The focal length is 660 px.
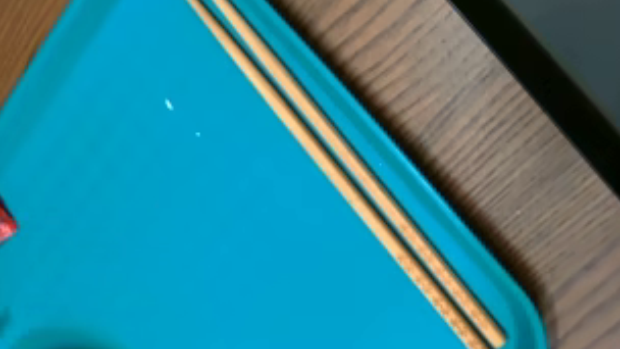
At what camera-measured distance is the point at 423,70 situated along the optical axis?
0.302m

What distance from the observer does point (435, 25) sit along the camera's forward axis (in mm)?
295

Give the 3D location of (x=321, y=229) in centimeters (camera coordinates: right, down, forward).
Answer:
(0.6, 2.8, 33.8)

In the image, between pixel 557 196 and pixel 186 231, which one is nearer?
pixel 557 196

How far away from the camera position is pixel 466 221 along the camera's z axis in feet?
1.021

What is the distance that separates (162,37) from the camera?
35.0 cm

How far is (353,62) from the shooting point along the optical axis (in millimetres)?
314

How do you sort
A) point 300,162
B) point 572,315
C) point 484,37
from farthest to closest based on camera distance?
1. point 300,162
2. point 572,315
3. point 484,37

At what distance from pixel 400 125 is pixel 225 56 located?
0.316 feet

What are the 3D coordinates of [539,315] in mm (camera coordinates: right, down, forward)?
(105, 65, 307)

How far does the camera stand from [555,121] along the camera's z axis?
0.885 ft

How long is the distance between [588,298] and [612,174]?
0.061 metres

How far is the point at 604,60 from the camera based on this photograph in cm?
27.0

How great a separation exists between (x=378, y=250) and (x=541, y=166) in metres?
0.087

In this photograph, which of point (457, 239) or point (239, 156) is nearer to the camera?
point (457, 239)

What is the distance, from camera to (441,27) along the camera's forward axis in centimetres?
29.5

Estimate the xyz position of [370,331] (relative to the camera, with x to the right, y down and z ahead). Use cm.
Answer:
(3.1, 8.1, 34.1)

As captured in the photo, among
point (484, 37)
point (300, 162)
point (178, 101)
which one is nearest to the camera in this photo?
point (484, 37)

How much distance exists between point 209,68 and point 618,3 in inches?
7.51

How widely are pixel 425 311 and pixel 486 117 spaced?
9.9cm

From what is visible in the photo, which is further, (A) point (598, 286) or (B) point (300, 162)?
(B) point (300, 162)

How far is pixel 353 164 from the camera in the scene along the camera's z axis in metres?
0.319

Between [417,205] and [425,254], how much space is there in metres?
0.024
